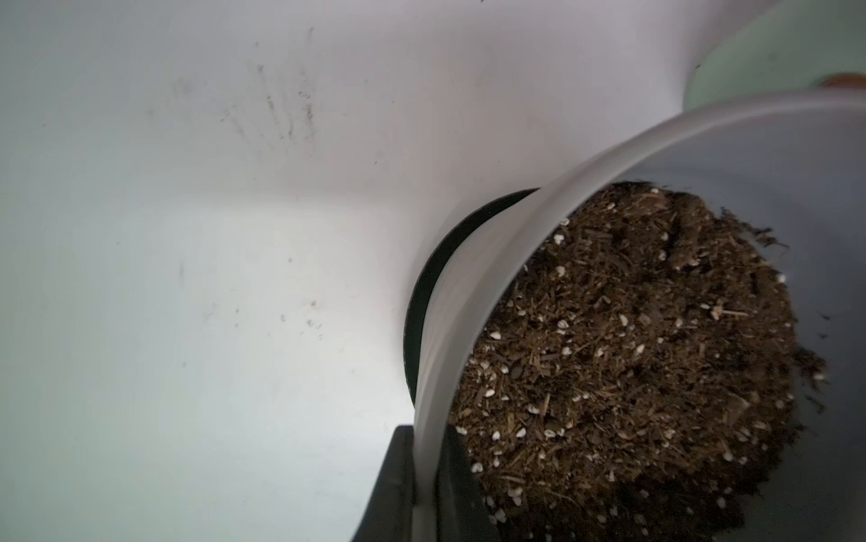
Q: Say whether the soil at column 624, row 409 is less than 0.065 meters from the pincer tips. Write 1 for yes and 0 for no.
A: 0
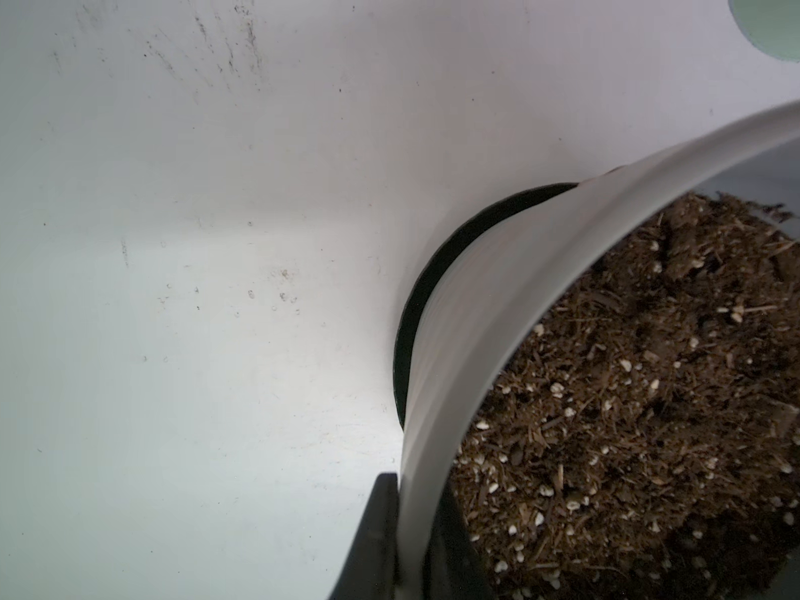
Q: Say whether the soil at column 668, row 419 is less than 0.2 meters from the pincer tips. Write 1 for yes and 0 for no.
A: 1
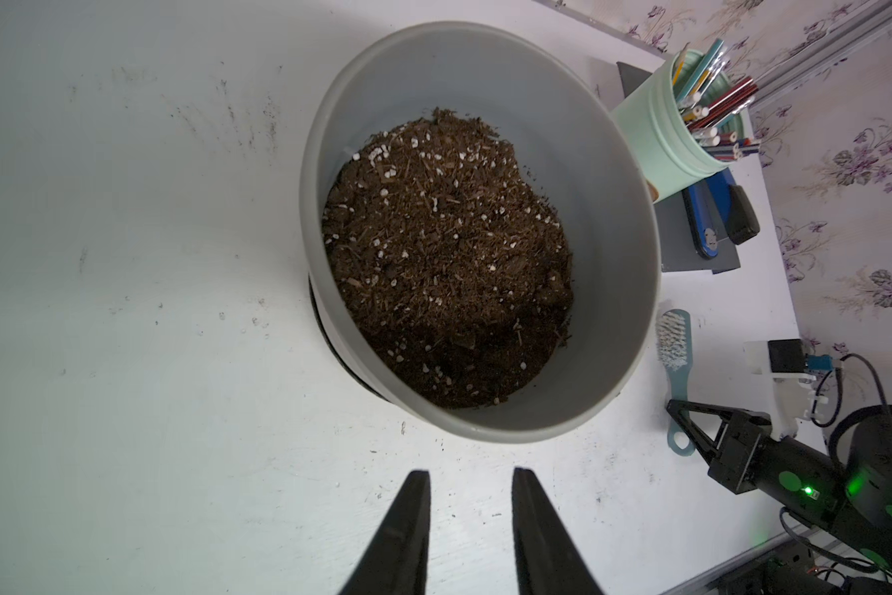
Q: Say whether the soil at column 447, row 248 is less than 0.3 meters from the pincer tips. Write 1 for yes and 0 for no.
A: 1
